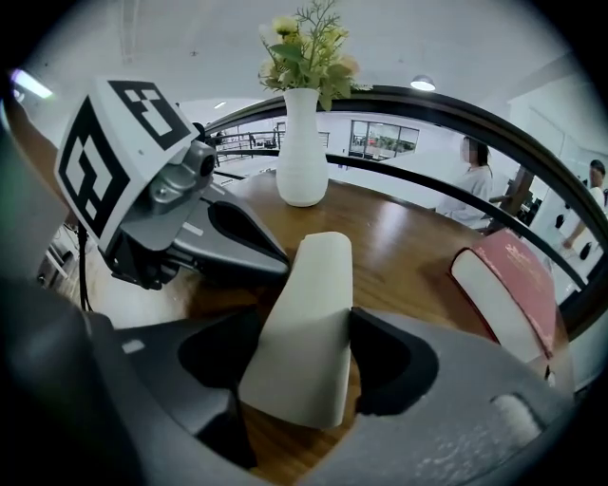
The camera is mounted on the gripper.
Q1. camera to the spot at pixel (263, 107) distance pls
In cm, please.
A1. 48.9

Q2. What's the depth of the spot at pixel (310, 117) in this frame? In cm, please.
A2. 19.1

Q3. the depth at the spot at pixel (423, 181)? In cm, please.
A3. 32.7

Q4. How far away from the viewer does the spot at pixel (427, 238) sit? In cm, please.
A4. 20.1

Q5. What's the camera's distance to the spot at pixel (258, 343)? In cm, please.
A5. 8.2

Q6. depth of the spot at pixel (265, 190)
In cm, please.
A6. 36.0

Q7. Need depth of the spot at pixel (416, 227) from the camera. In cm, please.
A7. 22.5

Q8. How far is it from the spot at pixel (423, 181) over to the spot at pixel (310, 117)? In cm, please.
A8. 36.2

